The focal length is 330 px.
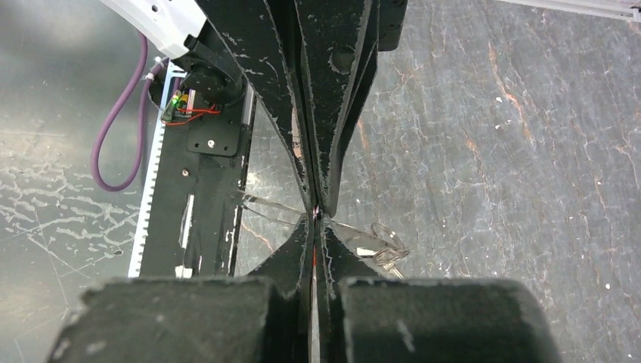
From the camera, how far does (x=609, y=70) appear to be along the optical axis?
553 millimetres

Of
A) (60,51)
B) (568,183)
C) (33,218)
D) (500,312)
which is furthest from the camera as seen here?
(568,183)

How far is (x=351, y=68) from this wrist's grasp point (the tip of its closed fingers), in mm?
71

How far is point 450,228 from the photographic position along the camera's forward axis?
475 mm

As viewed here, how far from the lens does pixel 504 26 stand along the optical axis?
54.7 centimetres

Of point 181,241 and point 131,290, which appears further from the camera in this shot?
point 181,241

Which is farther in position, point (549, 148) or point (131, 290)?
point (549, 148)

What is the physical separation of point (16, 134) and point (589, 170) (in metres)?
0.839

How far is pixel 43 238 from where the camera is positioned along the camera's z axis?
0.413 meters

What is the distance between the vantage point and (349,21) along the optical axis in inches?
3.49

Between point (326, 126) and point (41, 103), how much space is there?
0.508 meters

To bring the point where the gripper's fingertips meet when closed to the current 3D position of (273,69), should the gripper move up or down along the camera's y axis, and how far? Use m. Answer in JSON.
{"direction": "up", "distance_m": 0.053}

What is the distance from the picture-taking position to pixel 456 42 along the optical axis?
532 millimetres

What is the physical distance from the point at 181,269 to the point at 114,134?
207mm

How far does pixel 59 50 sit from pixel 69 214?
0.235 metres

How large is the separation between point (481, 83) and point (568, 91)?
0.155 m

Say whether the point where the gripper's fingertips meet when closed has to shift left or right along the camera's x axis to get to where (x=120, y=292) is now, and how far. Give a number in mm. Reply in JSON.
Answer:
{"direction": "left", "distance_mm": 19}

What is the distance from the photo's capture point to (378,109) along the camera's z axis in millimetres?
496

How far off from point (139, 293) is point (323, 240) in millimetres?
76

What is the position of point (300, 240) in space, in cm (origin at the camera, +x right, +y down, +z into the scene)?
(-0.6, 1.9, 10.7)

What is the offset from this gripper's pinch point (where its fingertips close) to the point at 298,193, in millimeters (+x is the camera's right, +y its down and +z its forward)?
(-27, -2, 312)

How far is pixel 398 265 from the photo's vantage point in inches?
18.03

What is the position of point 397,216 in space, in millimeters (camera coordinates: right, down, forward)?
(113, 49, 470)

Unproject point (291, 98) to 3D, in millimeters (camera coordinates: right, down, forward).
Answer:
(-9, -29, 113)

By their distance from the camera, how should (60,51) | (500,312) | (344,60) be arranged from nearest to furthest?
1. (500,312)
2. (344,60)
3. (60,51)

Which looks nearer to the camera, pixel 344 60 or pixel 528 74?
pixel 344 60

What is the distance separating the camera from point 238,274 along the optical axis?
435 mm
